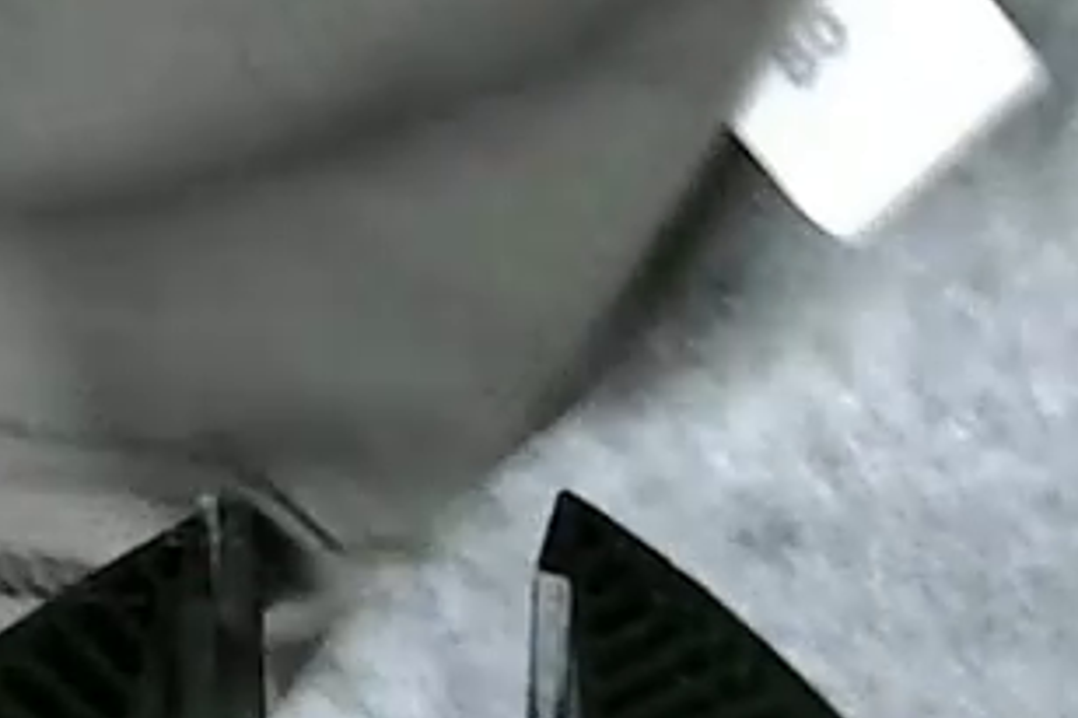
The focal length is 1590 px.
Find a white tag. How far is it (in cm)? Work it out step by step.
Pixel: (883, 57)
Edge pixels: (807, 6), (947, 162)
Size in the image = √((947 − 807)² + (162 − 6)²) = 210 px
Physical size ≈ 1.6 cm
Depth = focal length × physical size ÷ size in the image = 1590 × 1.6 ÷ 210 = 12.1 cm
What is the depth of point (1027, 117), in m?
0.12
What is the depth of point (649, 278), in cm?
13.1
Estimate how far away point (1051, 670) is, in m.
0.14
